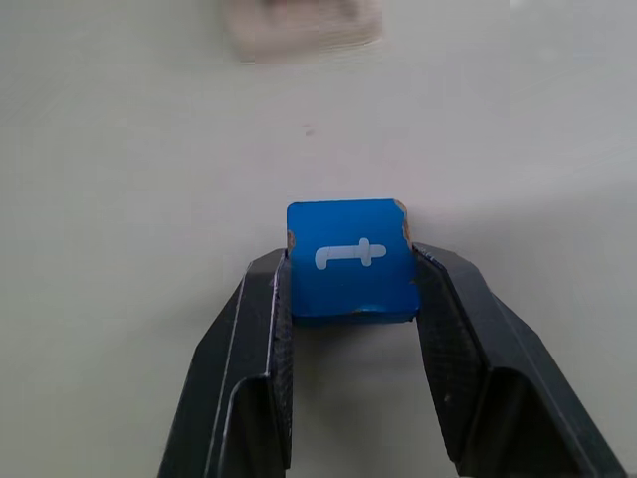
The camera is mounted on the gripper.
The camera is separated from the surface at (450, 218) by 117 mm.
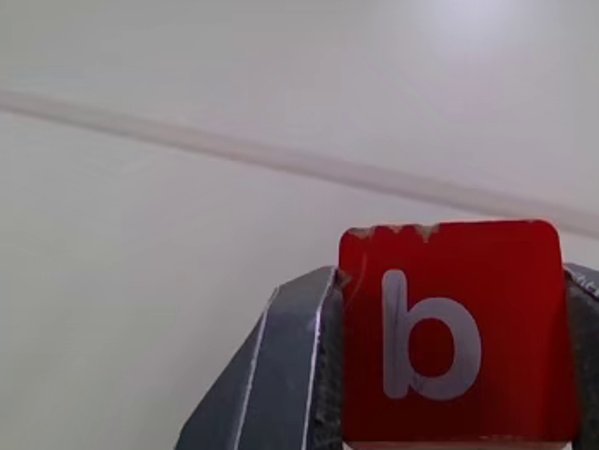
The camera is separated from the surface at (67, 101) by 214 mm.
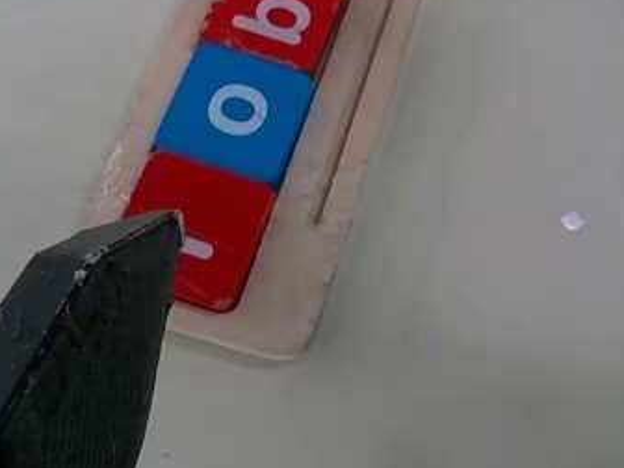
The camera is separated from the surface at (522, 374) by 168 mm.
